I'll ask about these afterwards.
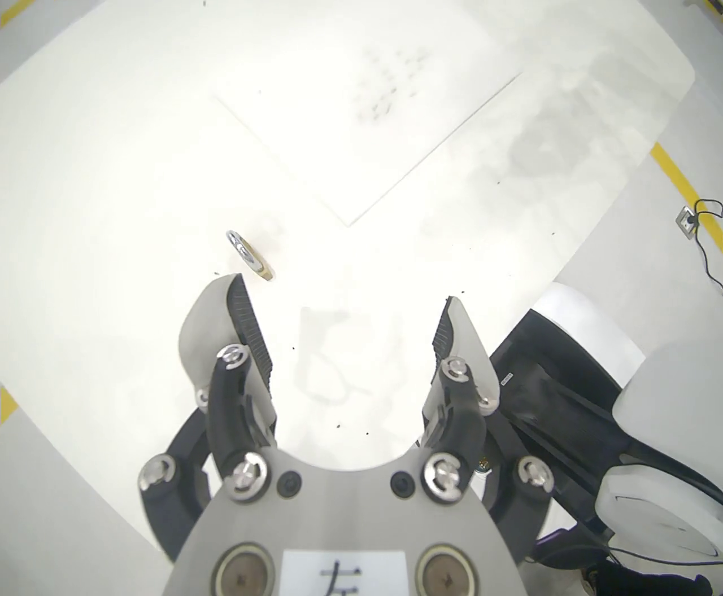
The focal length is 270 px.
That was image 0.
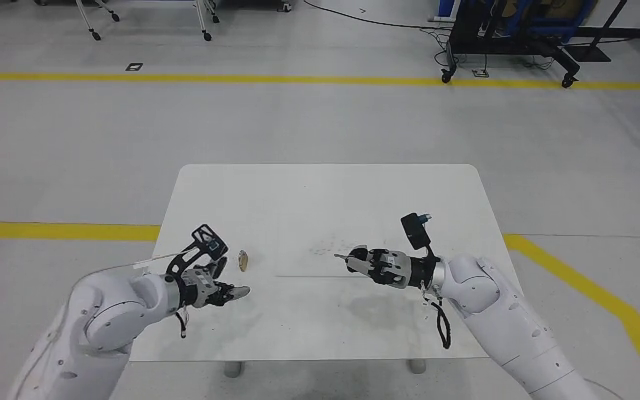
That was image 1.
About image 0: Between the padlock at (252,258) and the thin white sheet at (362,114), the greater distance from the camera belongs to the thin white sheet.
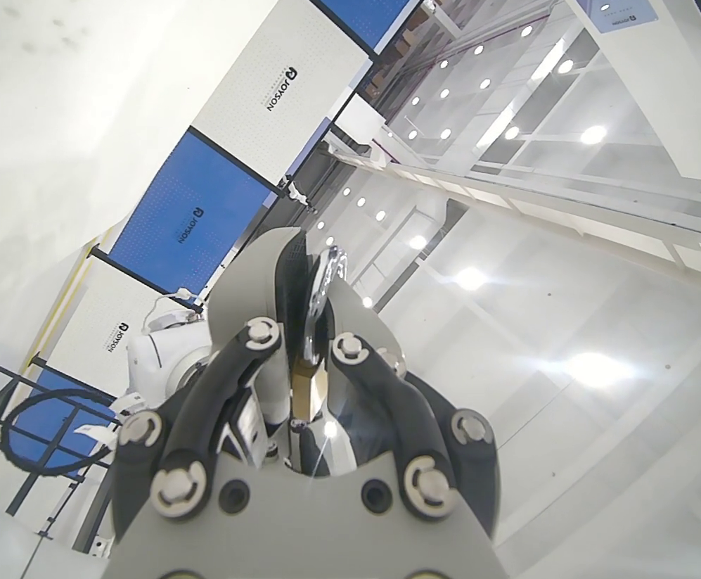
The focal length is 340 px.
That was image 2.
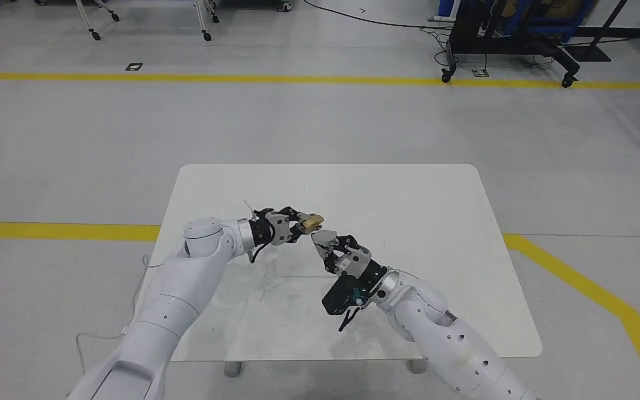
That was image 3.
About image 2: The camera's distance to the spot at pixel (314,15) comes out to 100.0 inches.
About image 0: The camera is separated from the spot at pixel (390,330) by 10.7 inches.
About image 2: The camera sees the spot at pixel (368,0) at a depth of 100.7 inches.
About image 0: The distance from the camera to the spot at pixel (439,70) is 11.4 inches.
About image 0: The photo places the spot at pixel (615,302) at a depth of 44.6 inches.
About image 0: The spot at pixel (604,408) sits 23.7 inches from the camera.
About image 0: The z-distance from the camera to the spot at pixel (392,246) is 10.8 inches.
